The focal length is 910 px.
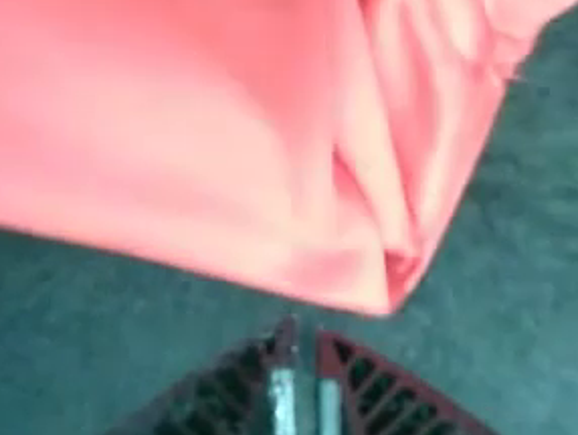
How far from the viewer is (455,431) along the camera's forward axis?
10.6 cm

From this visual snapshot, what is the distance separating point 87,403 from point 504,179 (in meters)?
0.110

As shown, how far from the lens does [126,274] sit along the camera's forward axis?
0.198 m

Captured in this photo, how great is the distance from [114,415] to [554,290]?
105 mm

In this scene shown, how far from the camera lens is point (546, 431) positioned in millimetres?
202

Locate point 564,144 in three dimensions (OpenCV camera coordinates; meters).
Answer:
(0.052, -0.014, 0.169)

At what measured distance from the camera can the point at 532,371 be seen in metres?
0.195

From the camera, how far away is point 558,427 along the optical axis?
0.660 ft

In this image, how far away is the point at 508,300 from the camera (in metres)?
0.188

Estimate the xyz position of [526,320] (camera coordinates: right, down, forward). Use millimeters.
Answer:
(50, 22, 189)

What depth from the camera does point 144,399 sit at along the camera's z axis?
0.703 feet

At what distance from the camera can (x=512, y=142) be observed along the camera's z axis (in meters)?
0.171

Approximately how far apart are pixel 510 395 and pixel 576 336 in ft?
0.068

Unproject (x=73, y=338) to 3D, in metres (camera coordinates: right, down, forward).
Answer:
(-0.047, 0.027, 0.208)

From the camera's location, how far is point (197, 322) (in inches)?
7.93
